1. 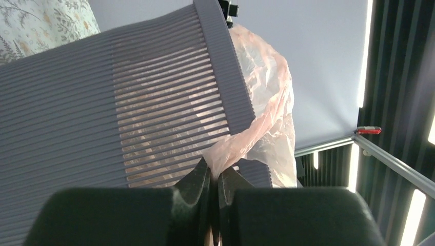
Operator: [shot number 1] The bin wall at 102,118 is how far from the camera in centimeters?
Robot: 17.5 centimetres.
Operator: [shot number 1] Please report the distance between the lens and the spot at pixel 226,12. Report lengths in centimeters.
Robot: 45.8 centimetres.
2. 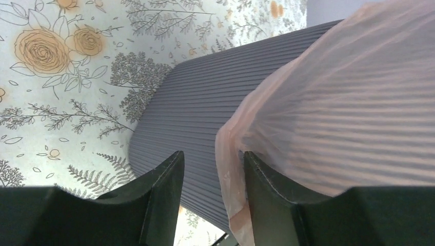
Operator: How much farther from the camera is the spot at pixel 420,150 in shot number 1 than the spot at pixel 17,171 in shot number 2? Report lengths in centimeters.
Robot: 185.1 centimetres.
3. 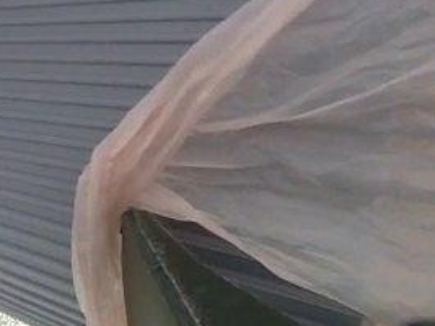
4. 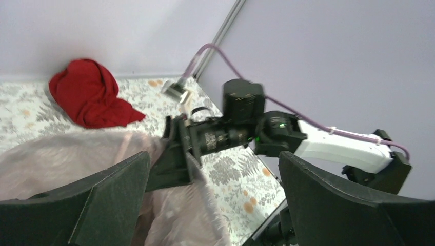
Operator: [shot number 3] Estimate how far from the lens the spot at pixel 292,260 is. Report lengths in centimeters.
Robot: 12.9 centimetres.
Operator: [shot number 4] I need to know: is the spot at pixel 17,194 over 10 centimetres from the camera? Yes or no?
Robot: Yes.
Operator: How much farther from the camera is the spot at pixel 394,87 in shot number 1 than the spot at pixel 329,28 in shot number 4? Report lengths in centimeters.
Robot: 135.0 centimetres.
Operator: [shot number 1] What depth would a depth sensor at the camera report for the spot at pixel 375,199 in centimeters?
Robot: 282.3 centimetres.
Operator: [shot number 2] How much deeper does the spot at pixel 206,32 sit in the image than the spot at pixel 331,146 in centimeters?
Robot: 24.1 centimetres.
